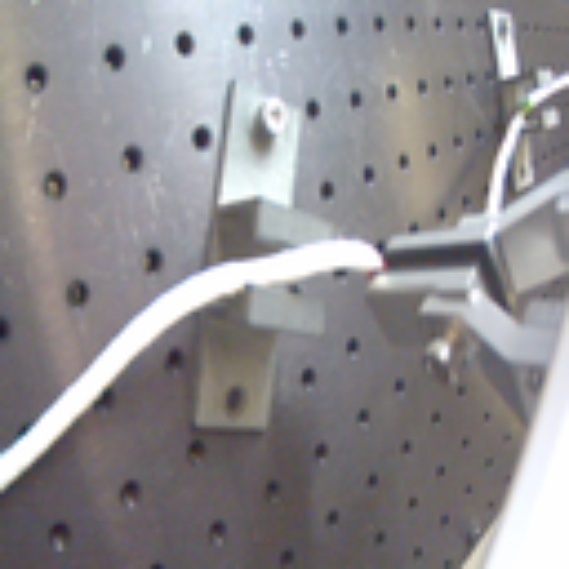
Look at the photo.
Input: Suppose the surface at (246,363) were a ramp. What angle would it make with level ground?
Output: 2°
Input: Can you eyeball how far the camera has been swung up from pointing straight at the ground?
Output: 36°
